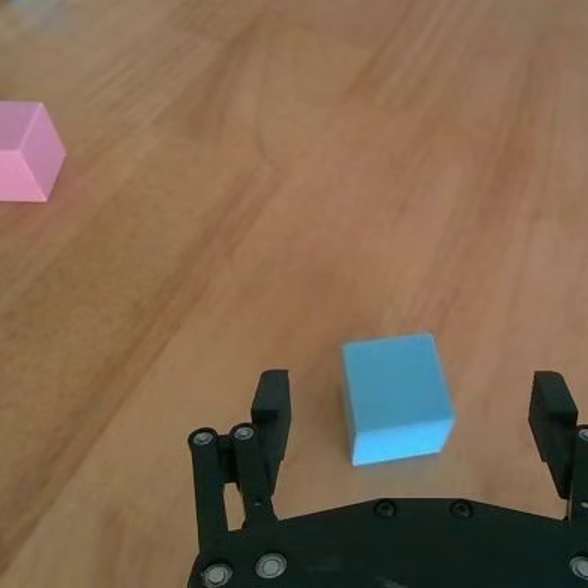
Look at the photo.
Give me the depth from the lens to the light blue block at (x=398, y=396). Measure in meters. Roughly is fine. That's 0.18 meters.
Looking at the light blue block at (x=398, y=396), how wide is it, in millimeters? Looks like 32 millimeters.
